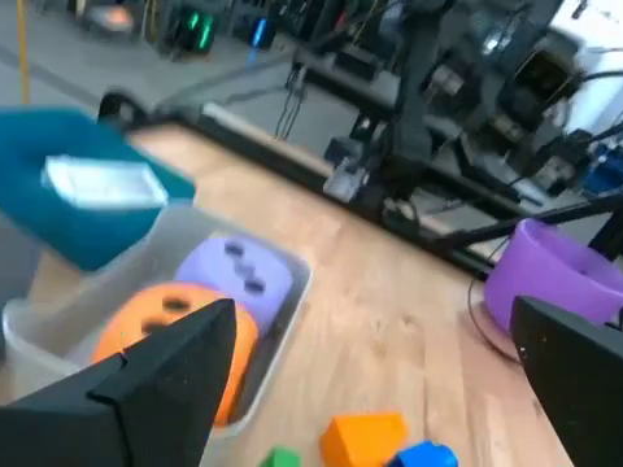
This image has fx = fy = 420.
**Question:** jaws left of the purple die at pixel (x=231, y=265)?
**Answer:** no

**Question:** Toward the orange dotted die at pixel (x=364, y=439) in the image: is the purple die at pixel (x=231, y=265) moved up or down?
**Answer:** down

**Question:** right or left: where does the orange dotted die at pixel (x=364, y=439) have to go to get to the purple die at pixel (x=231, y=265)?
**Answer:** left

